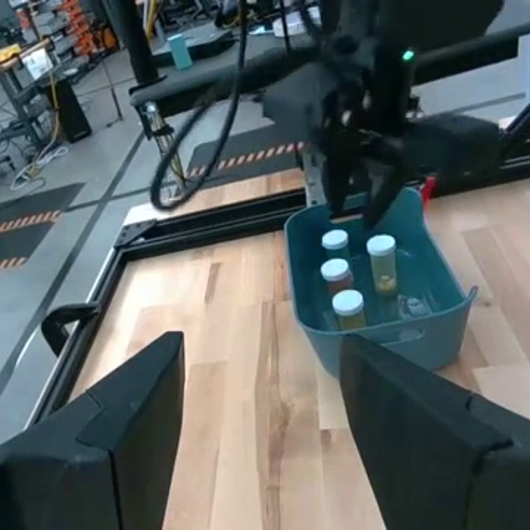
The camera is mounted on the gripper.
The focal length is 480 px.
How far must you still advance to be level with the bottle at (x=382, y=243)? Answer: Around 367 millimetres.
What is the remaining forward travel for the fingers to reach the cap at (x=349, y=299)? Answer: Around 297 millimetres.
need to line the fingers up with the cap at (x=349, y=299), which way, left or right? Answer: Right.
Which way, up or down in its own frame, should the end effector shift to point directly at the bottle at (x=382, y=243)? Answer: Down.
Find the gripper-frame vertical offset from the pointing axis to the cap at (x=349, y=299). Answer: 115 millimetres down.
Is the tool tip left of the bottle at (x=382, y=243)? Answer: Yes.
